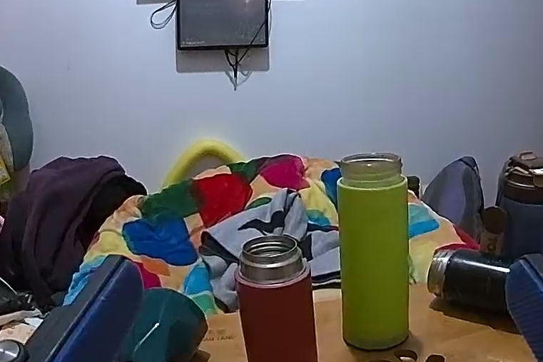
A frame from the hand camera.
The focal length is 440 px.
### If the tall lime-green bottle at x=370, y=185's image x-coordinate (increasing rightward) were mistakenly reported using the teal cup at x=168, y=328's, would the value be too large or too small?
Too small.

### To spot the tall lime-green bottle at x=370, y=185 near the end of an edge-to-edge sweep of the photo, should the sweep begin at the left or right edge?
Left.

